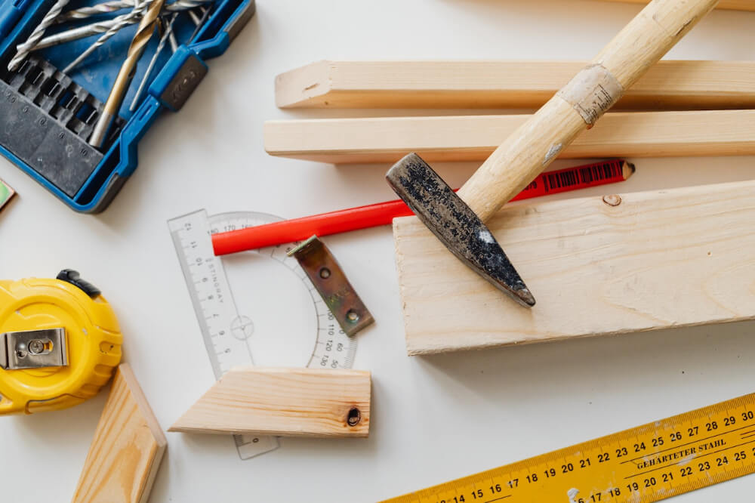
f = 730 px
the transparent protractor-the steel hammer head at pixel [456, 224] closer to camera: the steel hammer head
the drill bit at pixel [153, 62] depth estimate: 39.5 centimeters
real distance the drill bit at pixel [153, 62] to the steel hammer head at pixel [456, 224]: 19.2 centimeters
